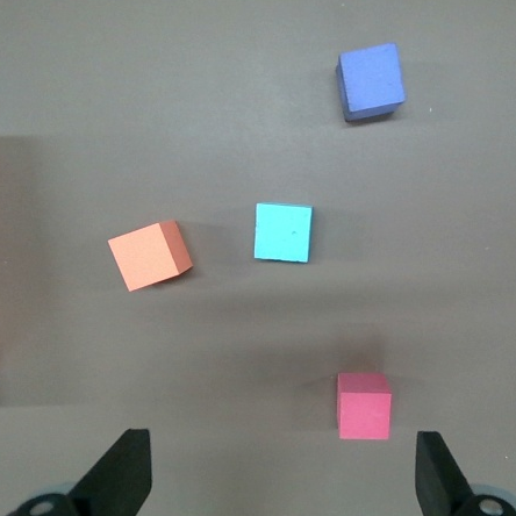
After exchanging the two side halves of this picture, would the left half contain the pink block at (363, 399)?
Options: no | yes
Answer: yes
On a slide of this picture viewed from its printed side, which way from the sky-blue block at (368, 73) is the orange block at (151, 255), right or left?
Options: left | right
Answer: left
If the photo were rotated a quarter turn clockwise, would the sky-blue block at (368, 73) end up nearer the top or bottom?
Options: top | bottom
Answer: bottom
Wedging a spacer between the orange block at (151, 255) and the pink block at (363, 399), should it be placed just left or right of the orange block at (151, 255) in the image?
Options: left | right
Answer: right
